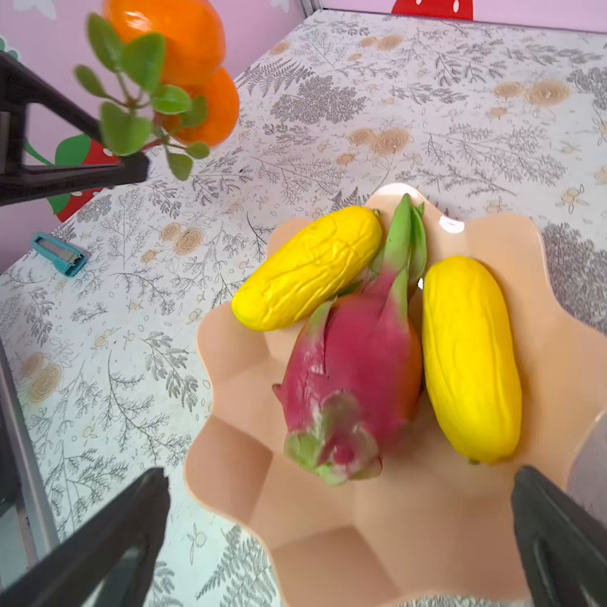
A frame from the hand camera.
(1) Euclidean distance, fingertips → the salmon-pink fruit bowl at pixel (567,362)?
A) 0.076 m
B) 0.338 m
C) 0.160 m
D) 0.036 m
Solution: C)
(2) Euclidean distance, fingertips → the magenta dragon fruit at pixel (355,374)?
A) 0.035 m
B) 0.094 m
C) 0.021 m
D) 0.057 m
Solution: B)
